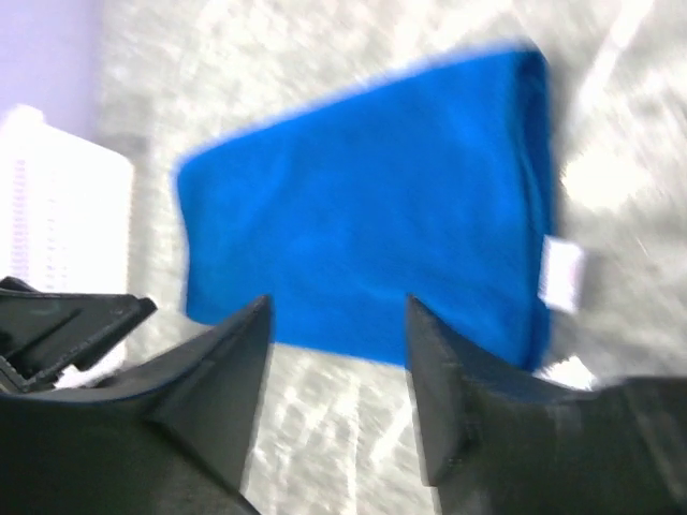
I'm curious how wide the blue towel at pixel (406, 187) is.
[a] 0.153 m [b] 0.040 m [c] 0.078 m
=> [a] 0.153 m
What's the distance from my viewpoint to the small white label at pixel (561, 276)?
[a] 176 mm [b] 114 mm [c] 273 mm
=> [a] 176 mm
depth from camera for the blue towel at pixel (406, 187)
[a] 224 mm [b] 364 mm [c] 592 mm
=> [a] 224 mm
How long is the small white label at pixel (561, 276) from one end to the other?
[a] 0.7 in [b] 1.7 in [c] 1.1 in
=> [c] 1.1 in
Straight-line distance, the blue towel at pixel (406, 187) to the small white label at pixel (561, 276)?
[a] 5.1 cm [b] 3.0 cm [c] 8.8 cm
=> [c] 8.8 cm
